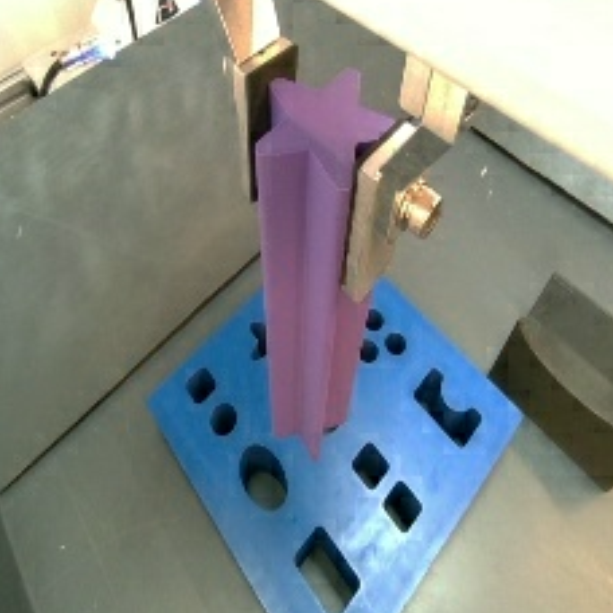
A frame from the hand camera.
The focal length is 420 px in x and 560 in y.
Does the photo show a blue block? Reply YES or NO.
YES.

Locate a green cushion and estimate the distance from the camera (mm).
I don't see any green cushion in this image.

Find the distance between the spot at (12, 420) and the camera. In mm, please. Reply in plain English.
366 millimeters or so.

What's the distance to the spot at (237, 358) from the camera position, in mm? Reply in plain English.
About 379 millimeters.

